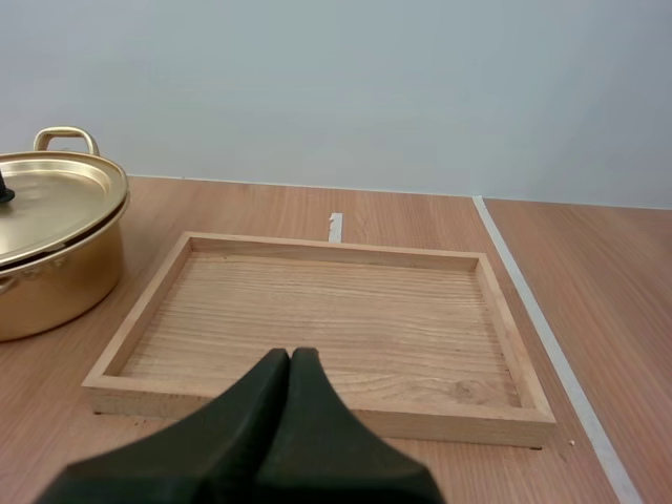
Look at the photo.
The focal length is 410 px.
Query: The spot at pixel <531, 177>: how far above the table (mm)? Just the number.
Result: 30
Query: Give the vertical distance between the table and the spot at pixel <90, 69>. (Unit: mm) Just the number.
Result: 120
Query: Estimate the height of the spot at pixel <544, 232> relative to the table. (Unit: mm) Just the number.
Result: 0
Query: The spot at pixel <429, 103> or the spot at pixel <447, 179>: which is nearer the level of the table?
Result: spot at pixel <447, 179>
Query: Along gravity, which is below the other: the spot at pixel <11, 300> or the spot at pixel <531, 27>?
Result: spot at pixel <11, 300>
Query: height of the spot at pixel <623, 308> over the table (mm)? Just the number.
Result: 0
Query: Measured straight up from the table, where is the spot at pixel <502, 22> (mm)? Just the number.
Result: 183
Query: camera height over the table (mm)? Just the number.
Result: 218
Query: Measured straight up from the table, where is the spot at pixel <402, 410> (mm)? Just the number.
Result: 23
